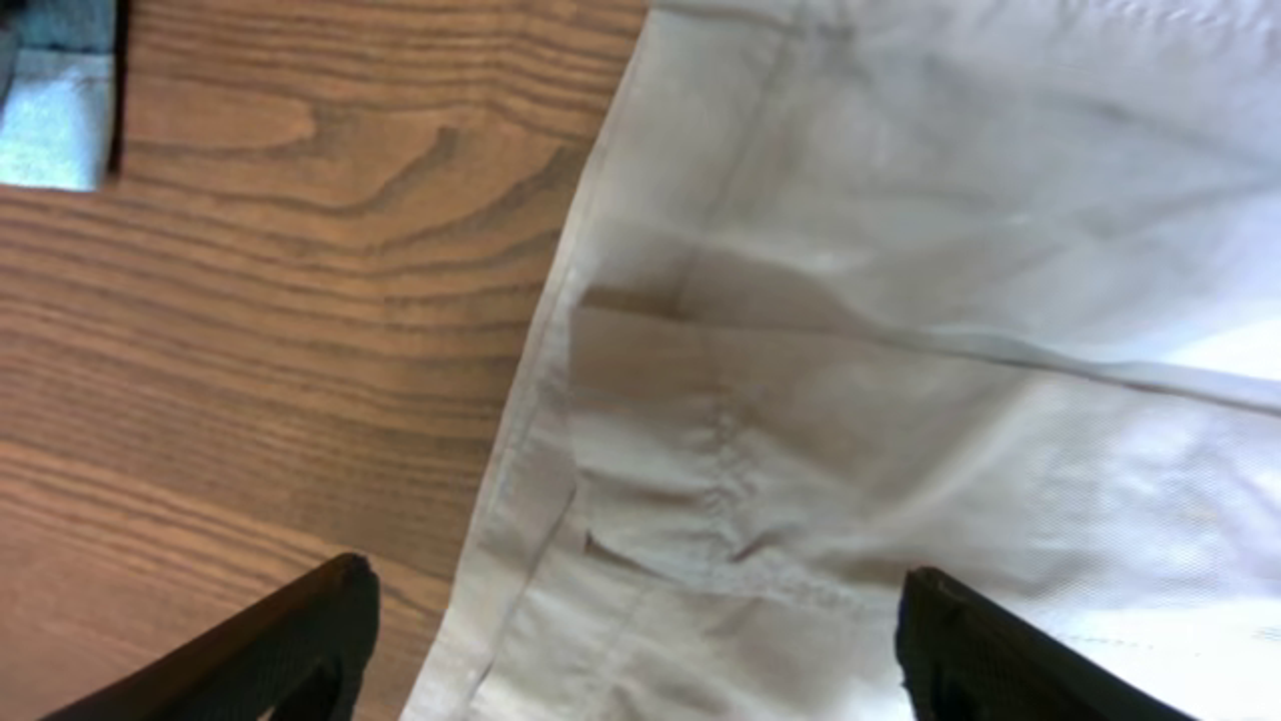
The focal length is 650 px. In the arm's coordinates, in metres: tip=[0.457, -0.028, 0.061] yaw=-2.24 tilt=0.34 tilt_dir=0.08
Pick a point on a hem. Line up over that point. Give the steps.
Hem: pixel (653, 421)
Going straight down, the gripper lands at: (703, 447)
Offset right in the image ≈ -0.012 m
Offset up in the image ≈ 0.006 m
Image right, in the arm's axes = (cos(yaw), sin(yaw)) = (cos(-2.24), sin(-2.24)) = (-0.620, -0.784)
Image up, in the arm's axes = (-sin(yaw), cos(yaw)) = (0.784, -0.620)
Move = offset right × image right + offset up × image up = -0.012 × (-0.620, -0.784) + 0.006 × (0.784, -0.620) = (0.012, 0.006) m
New position = tip + move = (0.457, -0.028) + (0.012, 0.006) = (0.469, -0.022) m
Length of the move = √(0.012² + 0.006²) = 0.013 m
Lined up before moving (within 0.02 m)? 0.013 < 0.02, so yes
